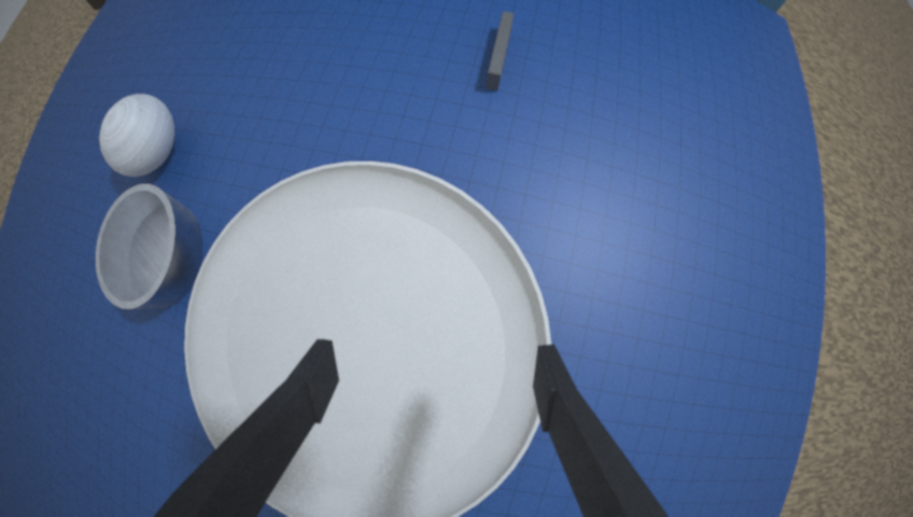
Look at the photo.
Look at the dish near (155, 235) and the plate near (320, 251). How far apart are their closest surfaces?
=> Around 0.014 meters.
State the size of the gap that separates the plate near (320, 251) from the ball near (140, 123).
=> Around 0.095 meters.
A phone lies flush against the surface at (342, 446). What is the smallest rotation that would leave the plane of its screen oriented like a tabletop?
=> Around 0 degrees.
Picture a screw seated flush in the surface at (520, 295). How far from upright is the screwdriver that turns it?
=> Around 34 degrees.
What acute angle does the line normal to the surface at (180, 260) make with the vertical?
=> Around 85 degrees.
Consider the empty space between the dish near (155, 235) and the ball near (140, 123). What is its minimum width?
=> Around 0.018 meters.
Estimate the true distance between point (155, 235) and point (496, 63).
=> Around 0.286 meters.
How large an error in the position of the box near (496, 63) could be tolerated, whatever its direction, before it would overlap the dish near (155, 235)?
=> Around 0.233 meters.
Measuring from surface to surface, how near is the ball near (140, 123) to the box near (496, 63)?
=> Around 0.245 meters.
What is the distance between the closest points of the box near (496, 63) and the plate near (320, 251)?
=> Around 0.086 meters.
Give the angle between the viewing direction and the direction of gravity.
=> Around 10 degrees.
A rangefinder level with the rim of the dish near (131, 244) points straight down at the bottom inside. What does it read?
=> Around 0.032 meters.
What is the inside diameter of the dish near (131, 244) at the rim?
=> Around 0.080 meters.
